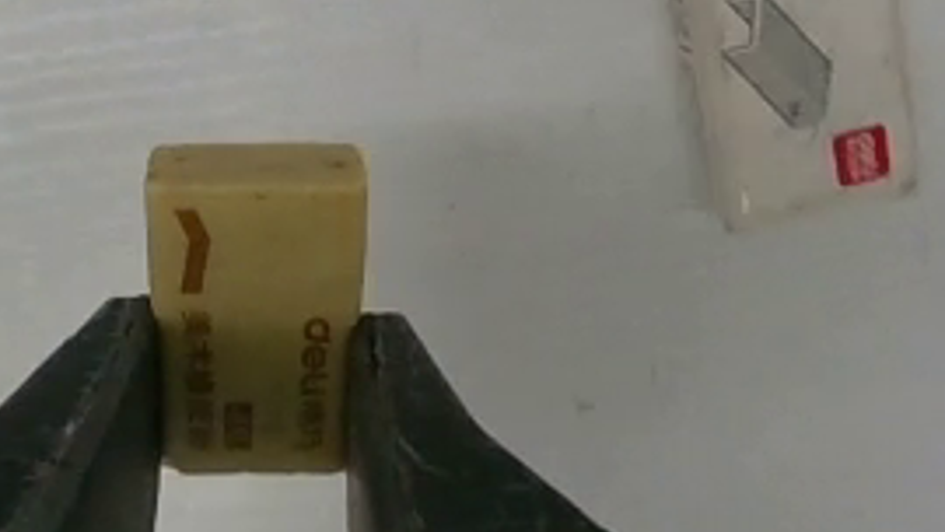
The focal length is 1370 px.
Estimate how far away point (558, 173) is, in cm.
21.9
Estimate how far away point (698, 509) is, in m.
0.235
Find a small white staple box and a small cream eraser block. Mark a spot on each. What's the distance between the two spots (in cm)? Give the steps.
Small white staple box: at (796, 29), depth ≈ 20.0 cm
Small cream eraser block: at (253, 236), depth ≈ 13.5 cm
Gap across the image ≈ 8.2 cm
Depth gap = 20.0 - 13.5 = 6.5 cm
Distance = √(gap across the image² + depth gap²) = √(8.2² + 6.5²) = 10.5 cm
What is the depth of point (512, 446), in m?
0.232
